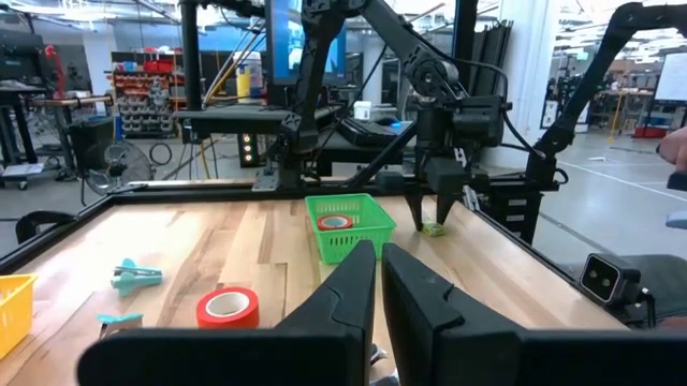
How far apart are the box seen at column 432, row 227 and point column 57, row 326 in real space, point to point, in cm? approx. 51.7 cm
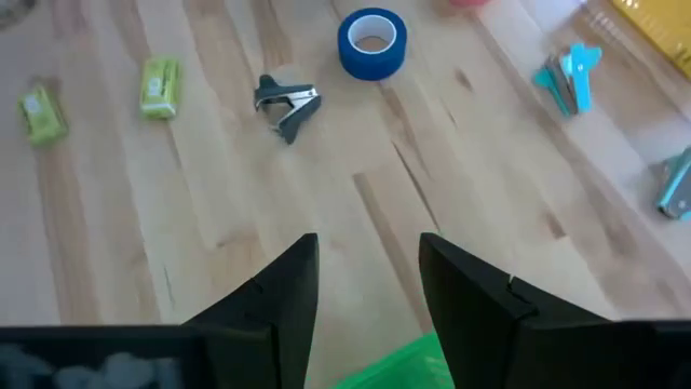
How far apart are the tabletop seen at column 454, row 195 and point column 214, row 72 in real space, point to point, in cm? approx. 24.5 cm
